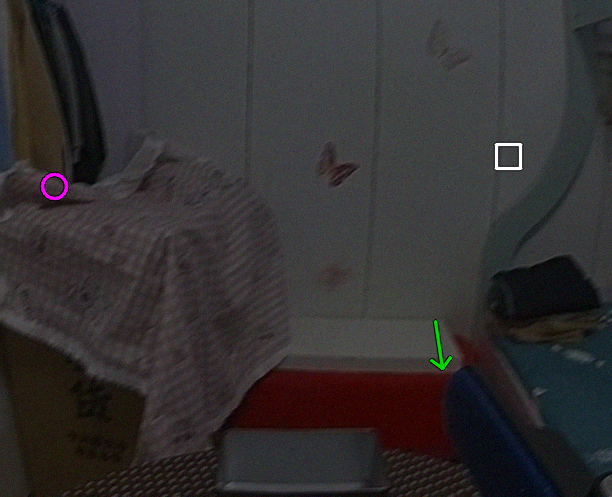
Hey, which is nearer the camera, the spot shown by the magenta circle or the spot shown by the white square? the spot shown by the magenta circle
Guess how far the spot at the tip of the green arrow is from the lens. 5.1 feet
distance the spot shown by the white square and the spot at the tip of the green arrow 2.3 feet
